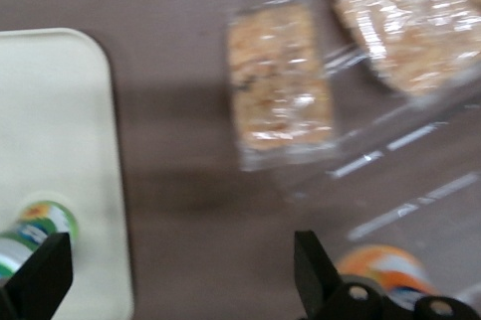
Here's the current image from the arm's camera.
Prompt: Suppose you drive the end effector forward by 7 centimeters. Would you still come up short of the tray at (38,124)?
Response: Yes

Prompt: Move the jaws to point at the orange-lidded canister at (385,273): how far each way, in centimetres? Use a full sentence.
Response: The alignment correction needed for the orange-lidded canister at (385,273) in the end effector's frame is 10.3 centimeters right and 4.3 centimeters down.

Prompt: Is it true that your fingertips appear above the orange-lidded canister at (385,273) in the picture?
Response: Yes.

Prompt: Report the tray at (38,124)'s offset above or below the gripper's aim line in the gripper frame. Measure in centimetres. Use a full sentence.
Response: The up/down offset of the tray at (38,124) from the tool axis, in the gripper's own frame, is 1.6 centimeters up.

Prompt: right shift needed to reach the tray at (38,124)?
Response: No

